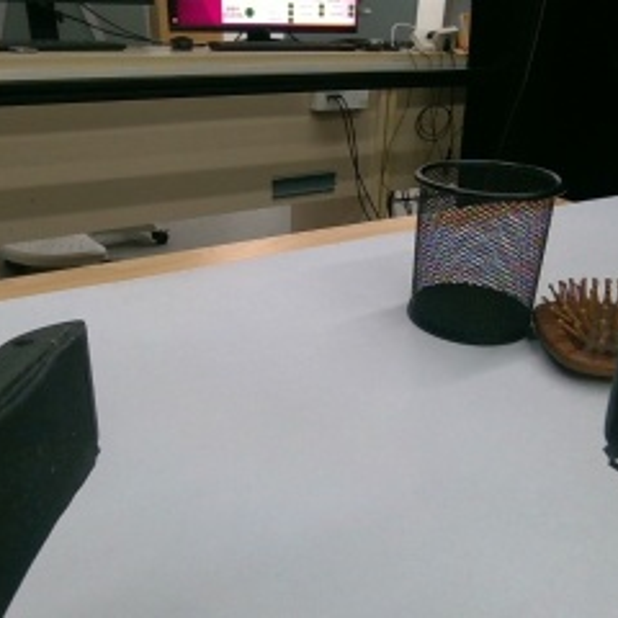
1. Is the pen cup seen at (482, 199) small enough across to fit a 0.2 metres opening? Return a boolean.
True
